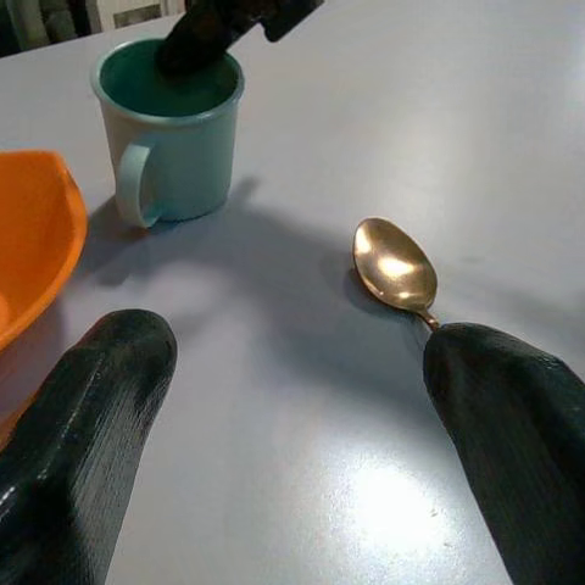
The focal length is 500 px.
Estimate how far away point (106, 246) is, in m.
0.29
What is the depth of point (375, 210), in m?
0.31
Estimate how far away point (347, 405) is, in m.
0.21
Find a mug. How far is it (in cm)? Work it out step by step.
Pixel: (168, 127)
Edges: (108, 141), (236, 115)
Size in the image = sqrt((236 - 108)^2 + (141 - 115)^2) = 131 px
Real size ≈ 7.3 cm
Distance = focal length * real size / size in the image = 500 * 7.3 / 131 = 27.9 cm
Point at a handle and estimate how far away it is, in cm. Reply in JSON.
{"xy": [550, 463], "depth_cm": 6.4}
